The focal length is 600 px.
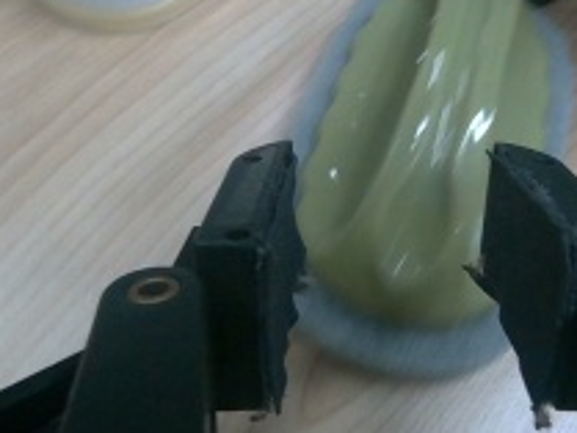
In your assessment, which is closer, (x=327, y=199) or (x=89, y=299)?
(x=327, y=199)

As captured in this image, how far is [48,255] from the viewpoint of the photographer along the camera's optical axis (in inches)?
7.05

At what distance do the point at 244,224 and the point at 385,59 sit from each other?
0.328ft

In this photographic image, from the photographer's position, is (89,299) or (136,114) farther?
(136,114)

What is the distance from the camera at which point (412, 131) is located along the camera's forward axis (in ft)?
0.463

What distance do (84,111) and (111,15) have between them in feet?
0.115

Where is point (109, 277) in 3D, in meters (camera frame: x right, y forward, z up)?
(-0.051, 0.177, -0.017)

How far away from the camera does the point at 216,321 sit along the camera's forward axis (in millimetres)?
79

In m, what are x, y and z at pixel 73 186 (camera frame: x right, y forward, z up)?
(-0.066, 0.188, 0.010)

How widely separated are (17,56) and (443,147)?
0.500ft

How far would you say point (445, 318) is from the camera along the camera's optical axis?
143 mm

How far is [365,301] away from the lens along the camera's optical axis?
0.147 m

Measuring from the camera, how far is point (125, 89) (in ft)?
0.672

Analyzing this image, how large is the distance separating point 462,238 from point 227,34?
0.127 m

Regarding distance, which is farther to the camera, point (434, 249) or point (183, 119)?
point (183, 119)

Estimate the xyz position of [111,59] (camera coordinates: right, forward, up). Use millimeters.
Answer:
(-61, 210, 55)

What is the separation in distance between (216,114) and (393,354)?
0.099 meters

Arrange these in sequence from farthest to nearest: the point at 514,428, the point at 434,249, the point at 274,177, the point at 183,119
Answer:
1. the point at 183,119
2. the point at 514,428
3. the point at 434,249
4. the point at 274,177

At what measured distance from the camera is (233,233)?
0.080 m

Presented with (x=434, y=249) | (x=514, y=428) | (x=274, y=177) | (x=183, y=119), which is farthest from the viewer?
(x=183, y=119)

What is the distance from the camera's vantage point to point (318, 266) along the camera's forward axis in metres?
0.147

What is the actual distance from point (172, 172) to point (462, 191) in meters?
0.096

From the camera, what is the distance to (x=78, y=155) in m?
0.193
